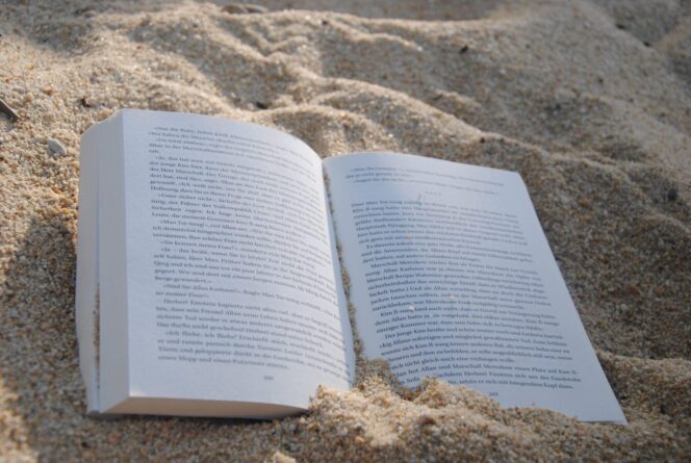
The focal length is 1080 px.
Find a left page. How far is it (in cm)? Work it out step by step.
Location: (221, 273)
Endpoints: (204, 117), (235, 414)
Apparent size = √((235 - 204)² + (414 - 117)²) = 299 px
Physical size ≈ 14.6 cm
Distance = focal length × physical size / apparent size = 1080 × 14.6 / 299 = 52.7 cm
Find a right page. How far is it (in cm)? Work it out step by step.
Location: (461, 282)
Endpoints: (332, 157), (623, 421)
Apparent size = √((623 - 332)² + (421 - 157)²) = 393 px
Physical size ≈ 21.1 cm
Distance = focal length × physical size / apparent size = 1080 × 21.1 / 393 = 58.0 cm
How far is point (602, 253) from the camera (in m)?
0.65
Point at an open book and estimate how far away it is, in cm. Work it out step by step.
Location: (276, 284)
Endpoints: (80, 242), (576, 313)
Apparent size = √((576 - 80)² + (313 - 242)²) = 501 px
Physical size ≈ 25.4 cm
Distance = focal length × physical size / apparent size = 1080 × 25.4 / 501 = 54.8 cm
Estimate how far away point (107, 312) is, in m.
0.50
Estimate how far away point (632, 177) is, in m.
0.69
